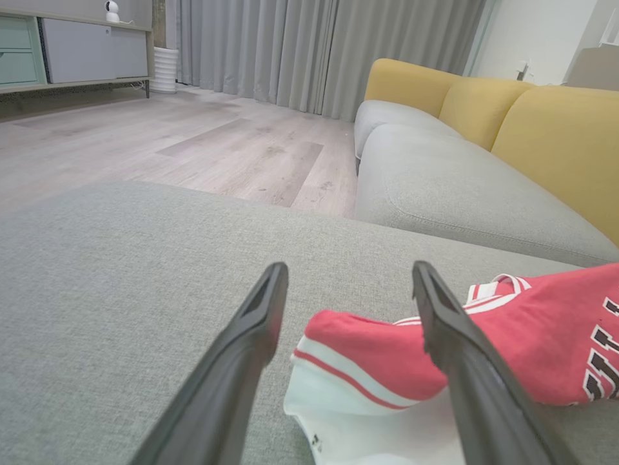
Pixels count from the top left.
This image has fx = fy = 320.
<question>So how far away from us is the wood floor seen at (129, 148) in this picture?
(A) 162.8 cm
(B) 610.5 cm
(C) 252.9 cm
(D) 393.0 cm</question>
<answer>A</answer>
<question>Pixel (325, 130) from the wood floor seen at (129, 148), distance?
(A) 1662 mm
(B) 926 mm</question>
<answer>A</answer>
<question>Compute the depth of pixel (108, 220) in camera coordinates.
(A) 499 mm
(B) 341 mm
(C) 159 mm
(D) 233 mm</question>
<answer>B</answer>
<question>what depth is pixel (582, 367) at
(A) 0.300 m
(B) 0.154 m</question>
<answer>B</answer>
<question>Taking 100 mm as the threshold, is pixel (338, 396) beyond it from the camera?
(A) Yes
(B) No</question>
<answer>A</answer>
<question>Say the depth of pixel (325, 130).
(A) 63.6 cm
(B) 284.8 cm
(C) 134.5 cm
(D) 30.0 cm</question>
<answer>B</answer>
